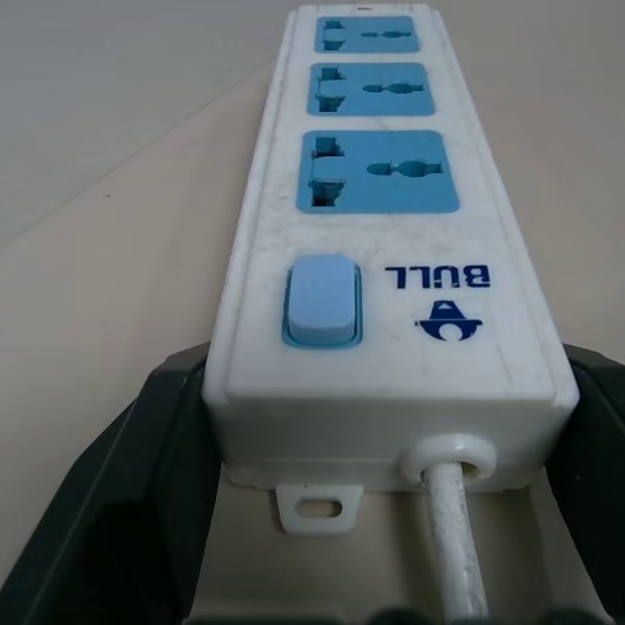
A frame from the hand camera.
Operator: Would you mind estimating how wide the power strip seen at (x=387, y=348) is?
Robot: 0.057 metres.
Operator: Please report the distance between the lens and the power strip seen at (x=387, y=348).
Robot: 0.077 metres.
